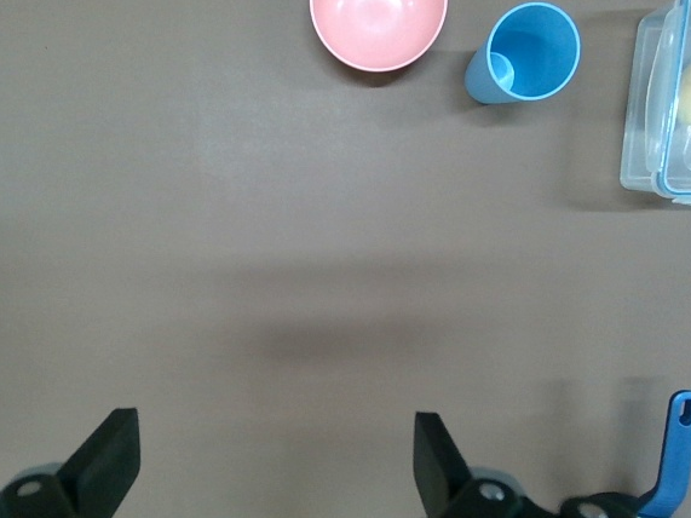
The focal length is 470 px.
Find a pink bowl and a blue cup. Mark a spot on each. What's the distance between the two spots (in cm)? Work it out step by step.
Pink bowl: pixel (378, 11), depth ≈ 49.4 cm
Blue cup: pixel (527, 52), depth ≈ 47.6 cm
Difference in the image plane ≈ 15.8 cm
Depth difference = 49.4 − 47.6 = 1.8 cm
Straight-line distance = √(difference in the image plane² + depth difference²) = √(15.8² + 1.8²) = 15.9 cm
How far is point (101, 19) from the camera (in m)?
0.509
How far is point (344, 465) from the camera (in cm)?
58.5
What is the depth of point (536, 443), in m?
0.580
